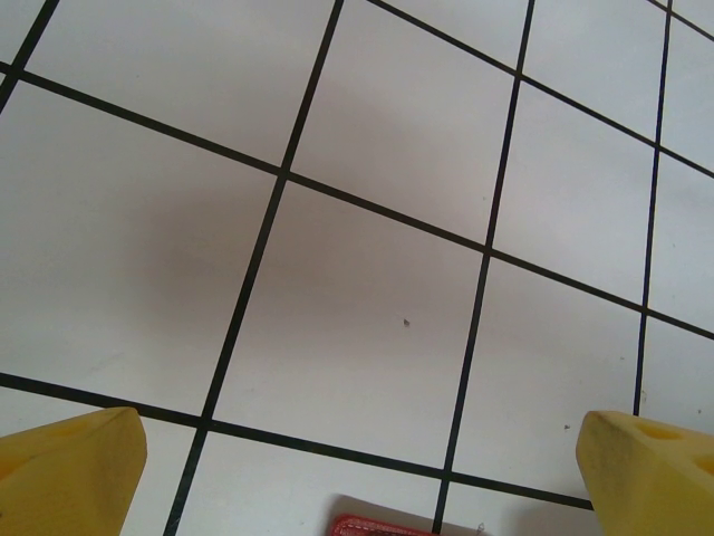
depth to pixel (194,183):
17 centimeters.
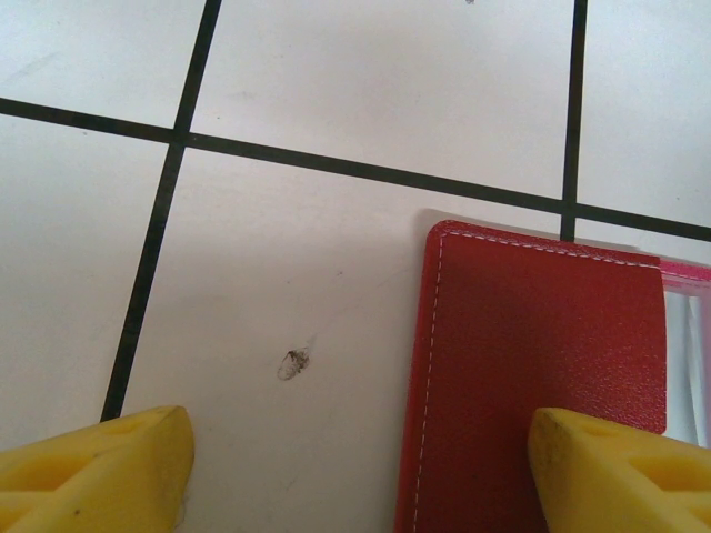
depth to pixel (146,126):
11 centimeters.
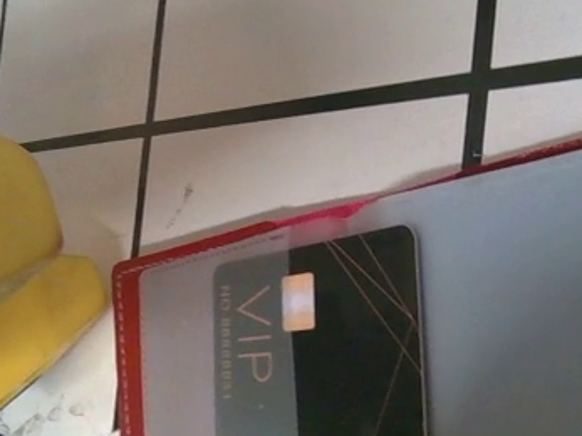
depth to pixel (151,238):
18 centimeters.
